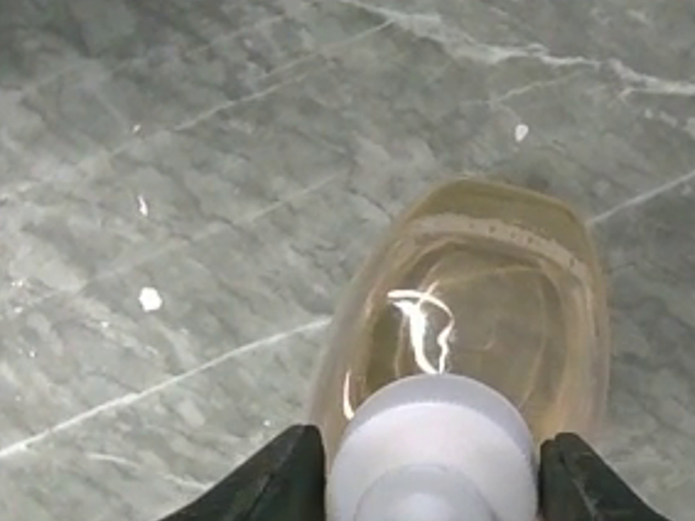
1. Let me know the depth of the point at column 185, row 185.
32.0 cm.
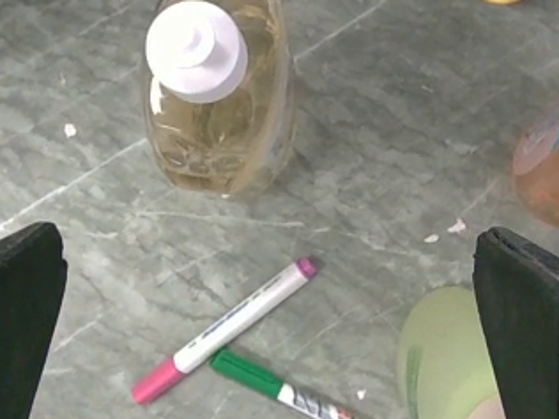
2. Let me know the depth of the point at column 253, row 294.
39.2 cm.
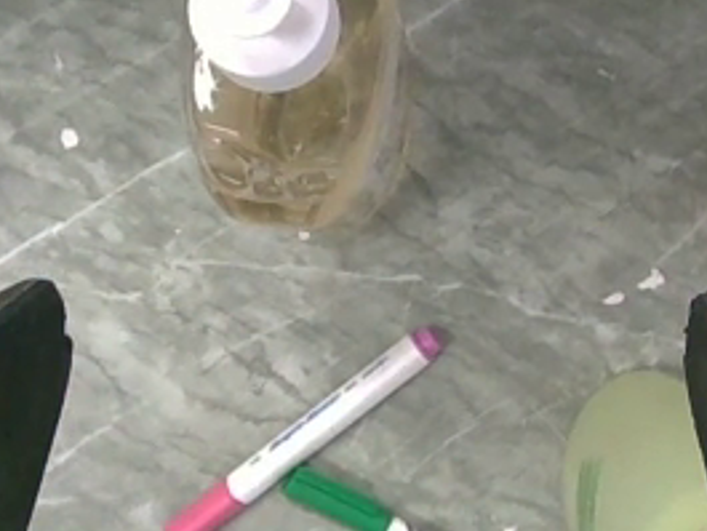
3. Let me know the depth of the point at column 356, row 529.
39.4 cm.
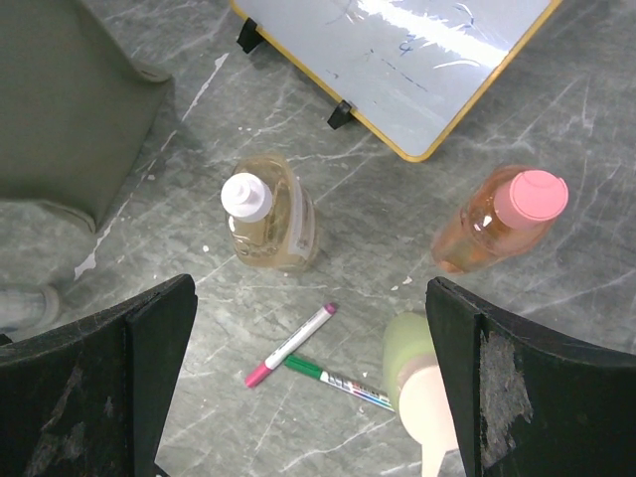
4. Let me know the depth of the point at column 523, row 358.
8.2 cm.
